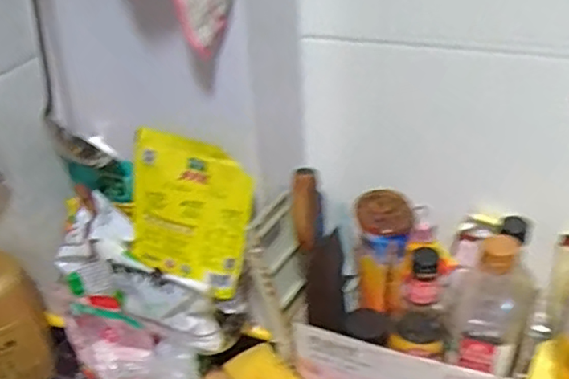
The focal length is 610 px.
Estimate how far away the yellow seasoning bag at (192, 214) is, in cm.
69.3
